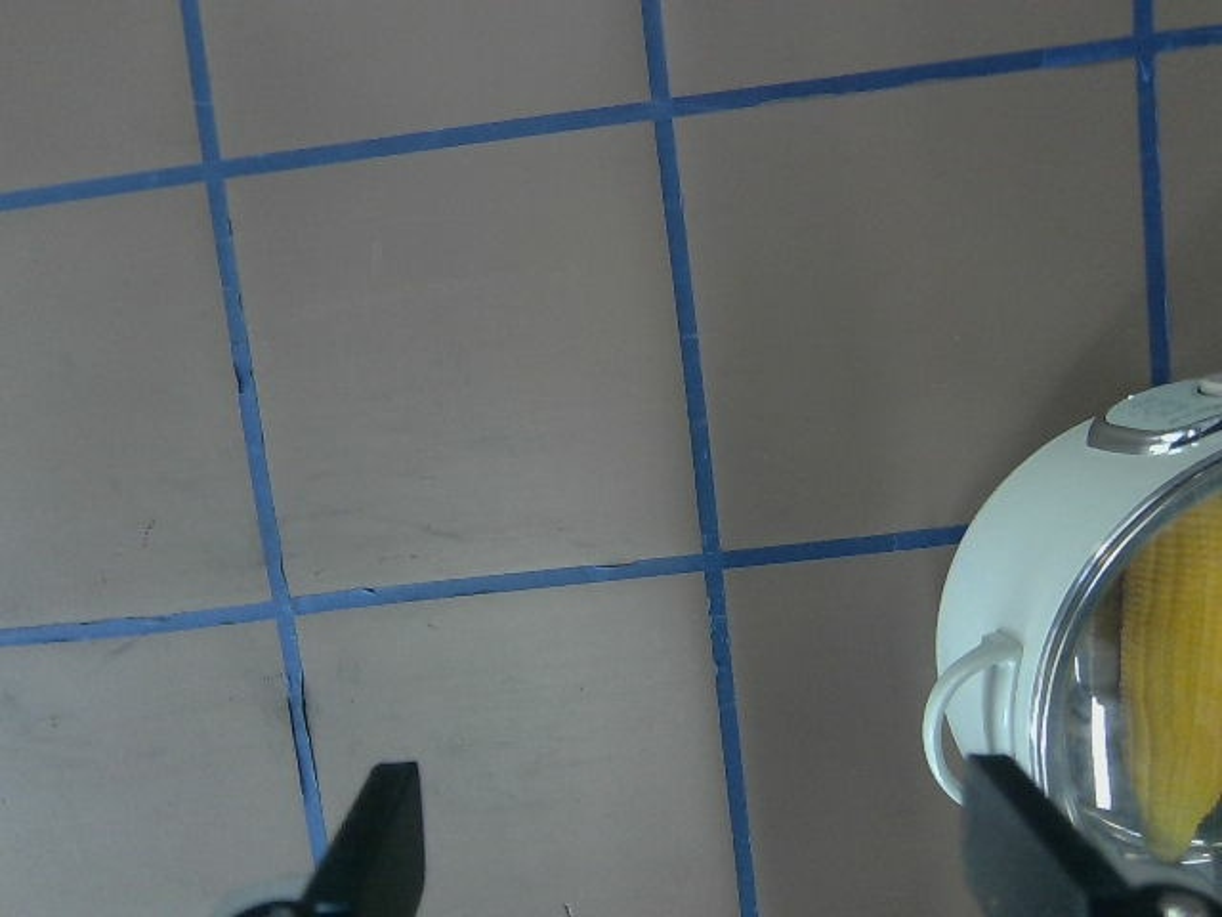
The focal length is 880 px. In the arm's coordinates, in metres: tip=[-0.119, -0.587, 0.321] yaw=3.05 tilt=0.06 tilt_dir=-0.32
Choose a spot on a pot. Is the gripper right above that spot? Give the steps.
Pot: pixel (1014, 575)
Where the gripper would land: (674, 513)
Error right in the image: about 0.145 m
Error up in the image: about -0.014 m
Image right, in the arm's axes = (cos(yaw), sin(yaw)) = (cos(3.05), sin(3.05)) = (-0.996, 0.091)
Image up, in the arm's axes = (-sin(yaw), cos(yaw)) = (-0.091, -0.996)
Move = error right * image right + error up * image up = 0.145 * (-0.996, 0.091) + (-0.014) * (-0.091, -0.996) = (-0.143, 0.027) m
New position = tip + move = (-0.119, -0.587) + (-0.143, 0.027) = (-0.262, -0.560) m
Distance to move = sqrt((-0.143)^2 + 0.027^2) = 0.146 m
Lined up (within 0.02 m)? 0.146 >= 0.02, so no
